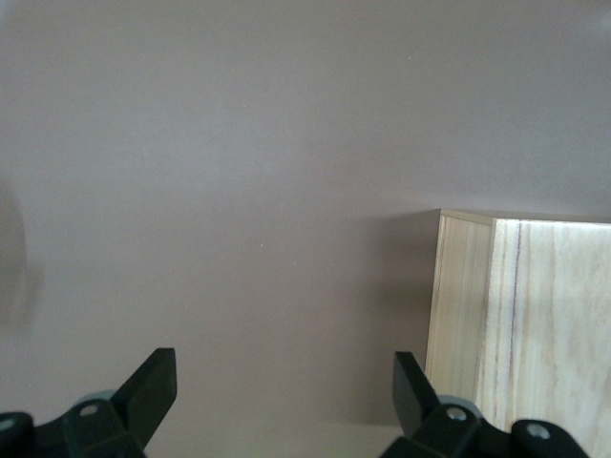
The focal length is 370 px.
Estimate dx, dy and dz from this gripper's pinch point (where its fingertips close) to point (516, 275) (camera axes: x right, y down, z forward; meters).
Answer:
(0.255, -0.012, 0.270)

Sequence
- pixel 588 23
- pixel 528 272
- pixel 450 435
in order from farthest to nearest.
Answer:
1. pixel 588 23
2. pixel 528 272
3. pixel 450 435

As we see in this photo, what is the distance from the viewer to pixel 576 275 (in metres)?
0.433

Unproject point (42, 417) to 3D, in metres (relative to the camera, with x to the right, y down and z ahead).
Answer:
(-0.512, 0.355, 0.708)

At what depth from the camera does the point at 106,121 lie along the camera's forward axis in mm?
641

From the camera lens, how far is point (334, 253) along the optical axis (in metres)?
0.652

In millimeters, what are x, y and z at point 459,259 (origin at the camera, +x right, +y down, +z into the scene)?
(222, 38, 541)

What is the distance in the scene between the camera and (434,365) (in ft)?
2.057

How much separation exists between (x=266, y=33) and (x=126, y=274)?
0.488 m

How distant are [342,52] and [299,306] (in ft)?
1.449

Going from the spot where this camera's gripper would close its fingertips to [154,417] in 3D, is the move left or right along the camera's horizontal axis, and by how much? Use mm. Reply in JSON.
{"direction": "left", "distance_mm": 44}

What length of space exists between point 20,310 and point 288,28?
0.706m

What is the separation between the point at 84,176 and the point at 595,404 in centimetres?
83.8

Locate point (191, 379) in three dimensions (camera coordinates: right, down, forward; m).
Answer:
(-0.219, 0.274, 0.689)

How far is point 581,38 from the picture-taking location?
1.960 ft

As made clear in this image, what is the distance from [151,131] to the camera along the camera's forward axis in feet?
2.100

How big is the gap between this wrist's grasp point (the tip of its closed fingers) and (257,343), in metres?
0.537

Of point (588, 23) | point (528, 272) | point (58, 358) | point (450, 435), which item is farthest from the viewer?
point (58, 358)

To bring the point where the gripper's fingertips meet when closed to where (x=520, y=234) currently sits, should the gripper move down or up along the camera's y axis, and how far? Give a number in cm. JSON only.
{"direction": "up", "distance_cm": 6.1}

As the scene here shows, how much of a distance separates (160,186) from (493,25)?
0.621 m

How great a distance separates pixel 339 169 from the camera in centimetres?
63.6

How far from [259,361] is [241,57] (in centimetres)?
53.5

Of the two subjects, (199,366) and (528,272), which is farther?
(199,366)

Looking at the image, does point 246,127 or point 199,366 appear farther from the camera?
point 199,366

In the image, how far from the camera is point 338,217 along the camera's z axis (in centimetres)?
64.5

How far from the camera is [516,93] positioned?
610mm

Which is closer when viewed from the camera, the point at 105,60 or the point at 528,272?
the point at 528,272
